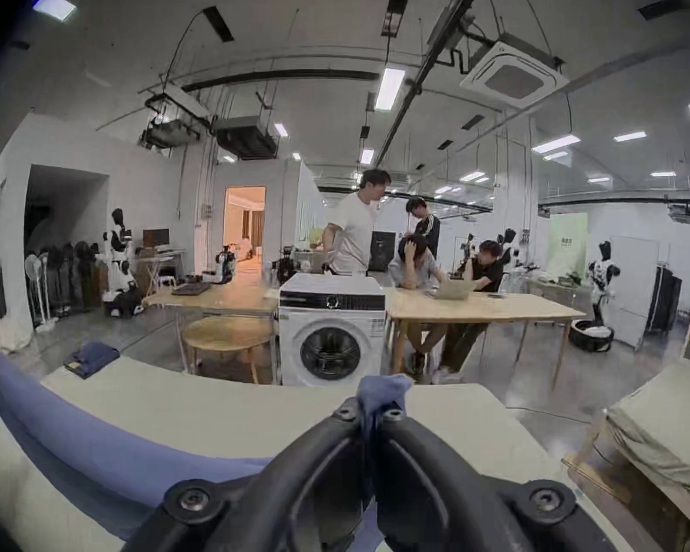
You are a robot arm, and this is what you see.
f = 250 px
Question: Depth order question: does the surface at (312, 407) come after the surface at (549, 391) going away from the camera?
Answer: No.

Question: Measure the surface at (550, 117) to the surface at (241, 210), straight line. [feet]
Answer: 28.9

Question: Could you tell me how far apart the surface at (199, 188) and the surface at (573, 292) really are, in feet?
Answer: 26.2

Question: Looking at this photo, what's the depth of the surface at (550, 117), in feet?
Answer: 13.4

Question: Quick one: how much further out is the surface at (199, 188) than the surface at (573, 292), in feet?
Answer: 7.6

